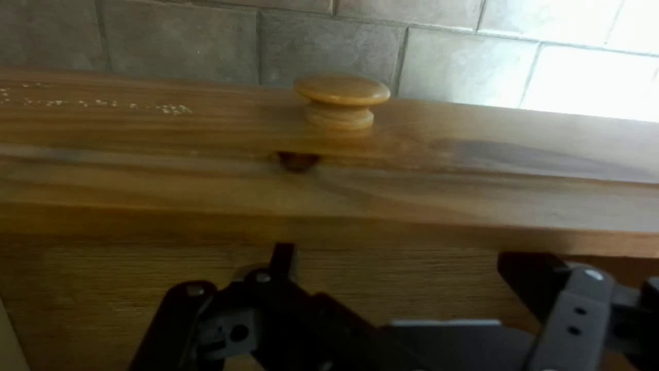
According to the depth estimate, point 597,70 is 35 inches from the camera.
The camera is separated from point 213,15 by 30 inches.
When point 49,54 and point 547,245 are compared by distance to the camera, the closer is point 547,245.
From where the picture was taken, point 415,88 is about 34 inches away.
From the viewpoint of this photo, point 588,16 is 32 inches away.
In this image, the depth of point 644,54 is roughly 34 inches.
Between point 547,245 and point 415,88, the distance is 31 inches.
